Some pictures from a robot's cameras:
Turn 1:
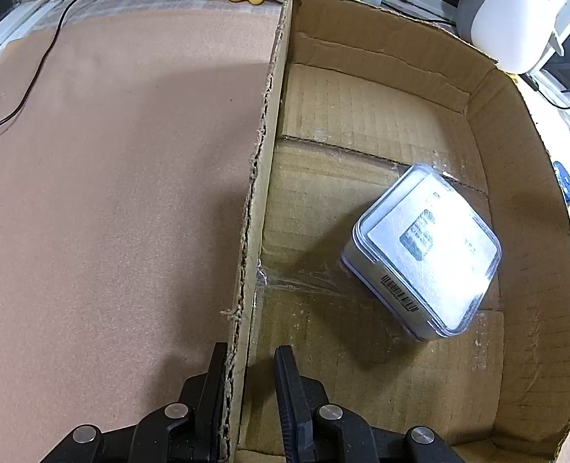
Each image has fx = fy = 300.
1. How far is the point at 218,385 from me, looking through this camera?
83mm
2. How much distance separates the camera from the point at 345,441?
63mm
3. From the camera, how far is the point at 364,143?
178mm
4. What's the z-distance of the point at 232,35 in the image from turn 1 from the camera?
218mm
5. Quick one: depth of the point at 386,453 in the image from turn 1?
63mm
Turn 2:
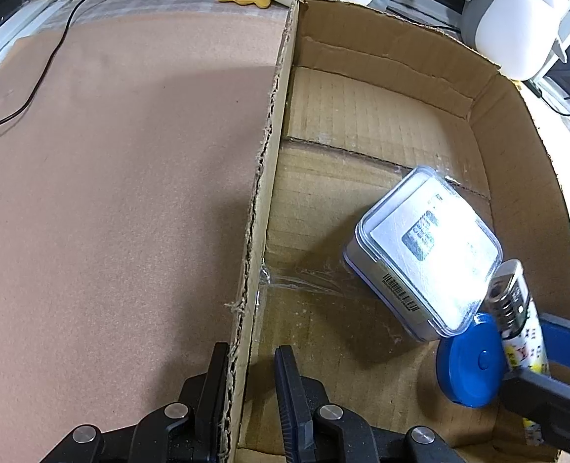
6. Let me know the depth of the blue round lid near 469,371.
120mm
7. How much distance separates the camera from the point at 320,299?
139mm
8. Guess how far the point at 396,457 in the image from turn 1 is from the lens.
61mm
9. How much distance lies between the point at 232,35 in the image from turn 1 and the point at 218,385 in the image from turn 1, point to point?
256mm
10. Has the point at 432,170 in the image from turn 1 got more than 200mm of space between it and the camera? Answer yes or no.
no
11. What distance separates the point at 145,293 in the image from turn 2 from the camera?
132mm
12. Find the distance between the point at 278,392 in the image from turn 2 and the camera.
93mm
